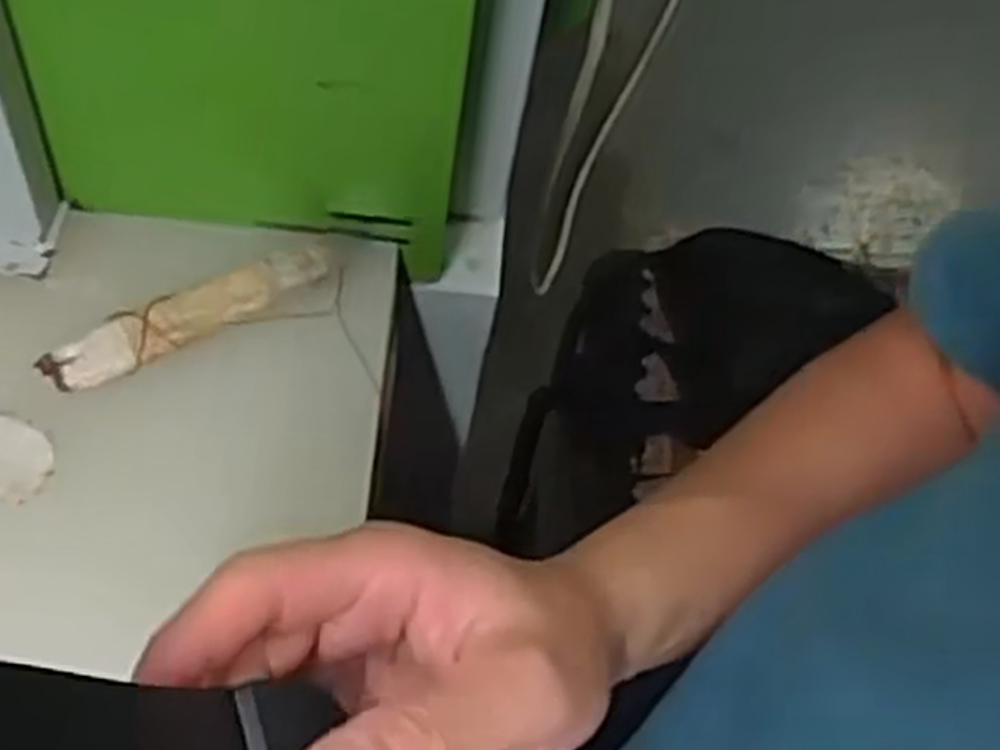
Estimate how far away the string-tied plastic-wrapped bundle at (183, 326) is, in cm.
57.8
